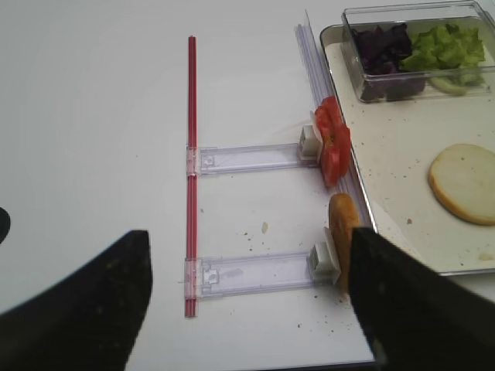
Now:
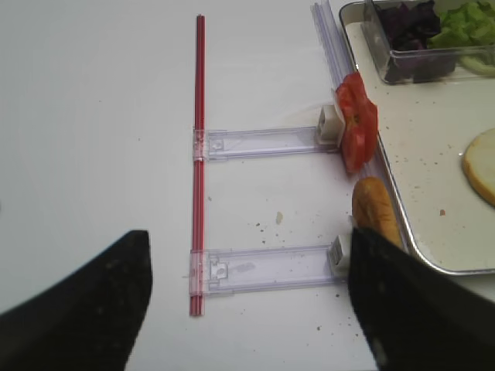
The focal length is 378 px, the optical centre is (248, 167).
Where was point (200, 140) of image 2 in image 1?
[193, 156]
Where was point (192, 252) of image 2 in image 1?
[187, 260]
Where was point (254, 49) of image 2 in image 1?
[241, 69]
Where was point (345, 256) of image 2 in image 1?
[321, 262]
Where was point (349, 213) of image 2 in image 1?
[326, 224]
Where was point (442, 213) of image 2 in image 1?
[409, 222]
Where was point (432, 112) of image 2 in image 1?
[403, 129]
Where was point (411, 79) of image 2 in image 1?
[384, 98]
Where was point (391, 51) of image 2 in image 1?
[365, 75]
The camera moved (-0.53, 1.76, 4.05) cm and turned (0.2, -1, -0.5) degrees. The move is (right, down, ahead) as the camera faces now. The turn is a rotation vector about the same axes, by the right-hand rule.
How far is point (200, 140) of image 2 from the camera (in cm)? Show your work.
Same point in image 1: (193, 156)
Lens distortion: small
With the camera's turn undone = (193, 156) rotated by (-0.2, 1, 0.5) degrees = (200, 157)
Shift in y = 157 - 140 = 17 px
Pixels from centre = 157 - 167 = -10 px
Depth = (focal length * move down - pixels from centre * move ahead) / shift = (378 * 1.76 - (-10) * 4.05) / 17 = (665.28 - (-40.5)) / 17 = 705.78 / 17 = 41.5 cm
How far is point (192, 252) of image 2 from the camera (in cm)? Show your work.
Same point in image 1: (187, 260)
Lens distortion: small
With the camera's turn undone = (187, 260) rotated by (-0.2, 1, 0.5) degrees = (193, 261)
Shift in y = 261 - 252 = 9 px, too small to triangulate
Depth by eye: about 34.2 cm
